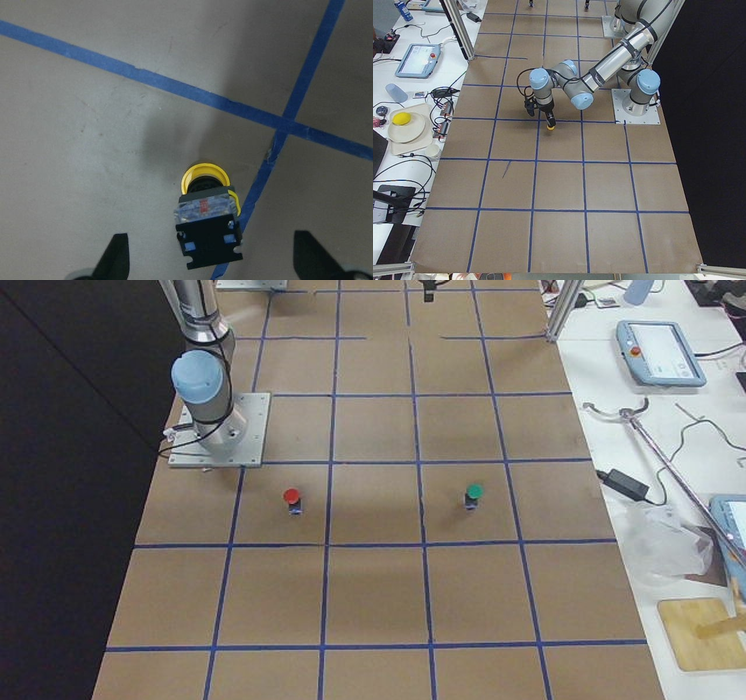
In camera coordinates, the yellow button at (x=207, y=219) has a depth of 15cm.
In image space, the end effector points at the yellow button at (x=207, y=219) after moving up.
